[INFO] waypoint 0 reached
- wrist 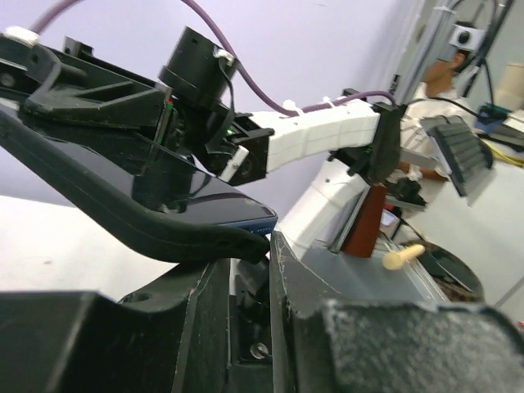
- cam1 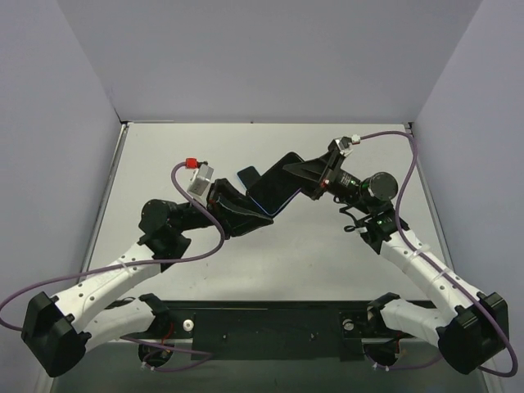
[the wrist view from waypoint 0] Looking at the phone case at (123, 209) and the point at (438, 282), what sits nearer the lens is the phone case at (123, 209).
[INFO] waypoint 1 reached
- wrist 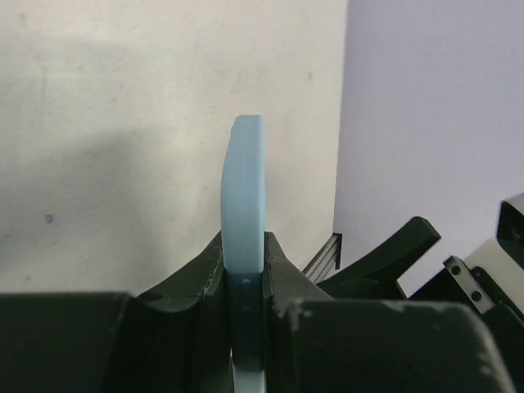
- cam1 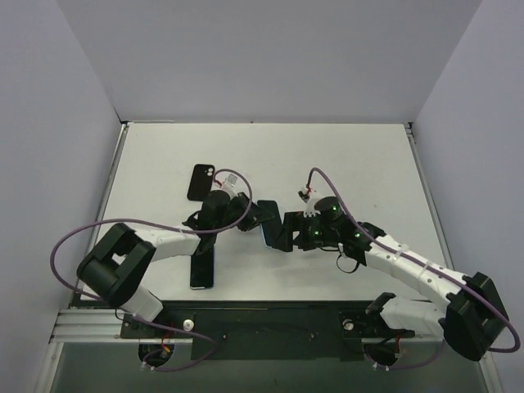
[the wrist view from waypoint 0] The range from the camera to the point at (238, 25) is 663 mm.
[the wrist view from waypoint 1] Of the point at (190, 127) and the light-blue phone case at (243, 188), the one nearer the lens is the light-blue phone case at (243, 188).
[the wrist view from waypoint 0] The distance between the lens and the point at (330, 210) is 505 mm.
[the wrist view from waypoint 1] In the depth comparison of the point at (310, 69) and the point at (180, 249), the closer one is the point at (180, 249).
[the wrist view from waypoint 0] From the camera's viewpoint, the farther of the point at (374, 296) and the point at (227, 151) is the point at (374, 296).
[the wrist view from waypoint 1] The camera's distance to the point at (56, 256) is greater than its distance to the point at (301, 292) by 93 mm.
